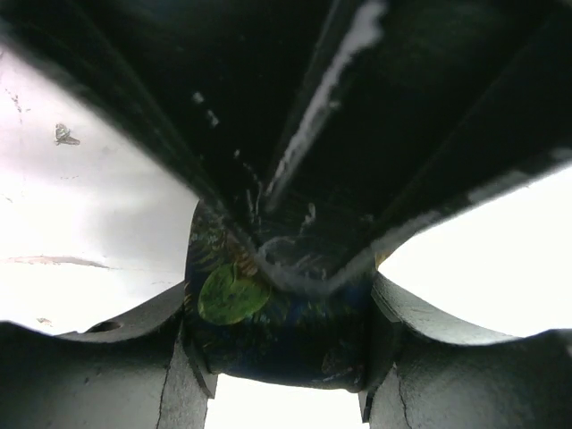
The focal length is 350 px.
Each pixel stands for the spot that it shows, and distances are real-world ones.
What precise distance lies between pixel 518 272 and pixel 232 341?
0.143 metres

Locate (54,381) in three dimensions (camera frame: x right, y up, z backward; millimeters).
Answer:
(-30, -21, -44)

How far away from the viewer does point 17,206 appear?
0.140 m

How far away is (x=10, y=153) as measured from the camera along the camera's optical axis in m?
0.134

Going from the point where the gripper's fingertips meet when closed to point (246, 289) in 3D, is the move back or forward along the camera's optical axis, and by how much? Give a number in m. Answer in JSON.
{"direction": "back", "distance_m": 0.056}

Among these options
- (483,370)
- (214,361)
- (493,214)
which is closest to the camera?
(483,370)

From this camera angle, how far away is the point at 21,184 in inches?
5.41

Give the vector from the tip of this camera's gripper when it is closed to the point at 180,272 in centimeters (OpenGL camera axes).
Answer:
(-4.7, -0.6, -0.4)

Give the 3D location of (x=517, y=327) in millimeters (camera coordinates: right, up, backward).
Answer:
(115, -56, -176)

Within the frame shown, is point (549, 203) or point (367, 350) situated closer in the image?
point (367, 350)

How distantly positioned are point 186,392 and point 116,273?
0.083m

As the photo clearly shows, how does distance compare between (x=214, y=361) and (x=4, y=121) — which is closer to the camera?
(x=214, y=361)

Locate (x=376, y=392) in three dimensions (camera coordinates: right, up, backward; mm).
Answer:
(25, -51, -100)

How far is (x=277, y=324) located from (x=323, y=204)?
0.043 metres

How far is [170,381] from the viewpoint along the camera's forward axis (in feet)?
0.247

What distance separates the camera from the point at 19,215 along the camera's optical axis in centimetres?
14.1

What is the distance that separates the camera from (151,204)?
14.3cm

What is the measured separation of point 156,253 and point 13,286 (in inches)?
2.52

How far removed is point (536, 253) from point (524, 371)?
0.485 feet

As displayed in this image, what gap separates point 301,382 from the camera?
96 millimetres

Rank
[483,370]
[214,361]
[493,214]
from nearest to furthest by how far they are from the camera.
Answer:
1. [483,370]
2. [214,361]
3. [493,214]

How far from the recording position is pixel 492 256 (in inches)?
6.38

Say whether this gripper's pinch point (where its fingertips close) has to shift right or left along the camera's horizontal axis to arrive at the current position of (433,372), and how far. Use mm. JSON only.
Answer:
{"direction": "right", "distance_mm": 27}

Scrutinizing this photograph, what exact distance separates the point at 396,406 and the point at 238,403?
0.119 meters

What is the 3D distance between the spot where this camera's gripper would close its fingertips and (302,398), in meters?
0.081

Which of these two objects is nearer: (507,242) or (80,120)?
(80,120)

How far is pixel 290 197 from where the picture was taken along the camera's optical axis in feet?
0.221
